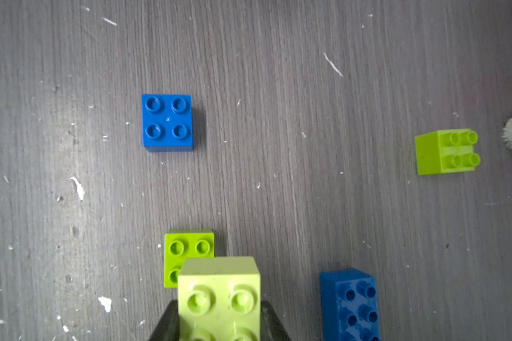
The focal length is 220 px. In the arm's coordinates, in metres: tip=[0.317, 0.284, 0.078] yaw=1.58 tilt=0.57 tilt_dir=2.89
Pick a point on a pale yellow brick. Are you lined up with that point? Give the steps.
Pale yellow brick: at (219, 307)
Going straight down, the gripper lands at: (228, 311)
Offset right in the image ≈ -0.005 m
Offset up in the image ≈ 0.007 m
Image right, in the arm's axes = (cos(yaw), sin(yaw)) = (cos(1.58), sin(1.58)) = (-0.009, 1.000)
Image up, in the arm's axes = (-sin(yaw), cos(yaw)) = (-1.000, -0.009)
Move = offset right · image right + offset up · image up = -0.005 · (-0.009, 1.000) + 0.007 · (-1.000, -0.009) = (-0.007, -0.005) m
New position = tip + move = (0.317, 0.284) + (-0.007, -0.005) = (0.310, 0.279) m
Length of the move = √((-0.007)² + (-0.005)²) = 0.009 m
Lined up (within 0.02 m)? 0.009 < 0.02, so yes
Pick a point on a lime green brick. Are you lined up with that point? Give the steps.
Lime green brick: at (181, 250)
Going straight down, the gripper lands at: (228, 311)
Offset right in the image ≈ -0.022 m
Offset up in the image ≈ 0.017 m
Image right, in the arm's axes = (cos(yaw), sin(yaw)) = (cos(1.58), sin(1.58)) = (-0.009, 1.000)
Image up, in the arm's axes = (-sin(yaw), cos(yaw)) = (-1.000, -0.009)
Move = offset right · image right + offset up · image up = -0.022 · (-0.009, 1.000) + 0.017 · (-1.000, -0.009) = (-0.017, -0.022) m
New position = tip + move = (0.317, 0.284) + (-0.017, -0.022) = (0.300, 0.262) m
Length of the move = √((-0.017)² + (-0.022)²) = 0.028 m
Lined up (within 0.02 m)? 0.028 ≥ 0.02, so no
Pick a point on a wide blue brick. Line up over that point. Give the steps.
Wide blue brick: at (352, 322)
Going straight down, the gripper lands at: (228, 311)
Offset right in the image ≈ 0.095 m
Offset up in the image ≈ -0.031 m
Image right, in the arm's axes = (cos(yaw), sin(yaw)) = (cos(1.58), sin(1.58)) = (-0.009, 1.000)
Image up, in the arm's axes = (-sin(yaw), cos(yaw)) = (-1.000, -0.009)
Move = offset right · image right + offset up · image up = 0.095 · (-0.009, 1.000) + (-0.031) · (-1.000, -0.009) = (0.030, 0.095) m
New position = tip + move = (0.317, 0.284) + (0.030, 0.095) = (0.347, 0.379) m
Length of the move = √(0.030² + 0.095²) = 0.100 m
Already lined up (within 0.02 m)? 0.100 ≥ 0.02, so no
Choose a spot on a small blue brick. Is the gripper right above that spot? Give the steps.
Small blue brick: at (167, 122)
Going straight down, the gripper lands at: (228, 311)
Offset right in the image ≈ -0.033 m
Offset up in the image ≈ 0.093 m
Image right, in the arm's axes = (cos(yaw), sin(yaw)) = (cos(1.58), sin(1.58)) = (-0.009, 1.000)
Image up, in the arm's axes = (-sin(yaw), cos(yaw)) = (-1.000, -0.009)
Move = offset right · image right + offset up · image up = -0.033 · (-0.009, 1.000) + 0.093 · (-1.000, -0.009) = (-0.093, -0.034) m
New position = tip + move = (0.317, 0.284) + (-0.093, -0.034) = (0.224, 0.250) m
Length of the move = √((-0.093)² + (-0.034)²) = 0.099 m
Lined up (within 0.02 m)? 0.099 ≥ 0.02, so no
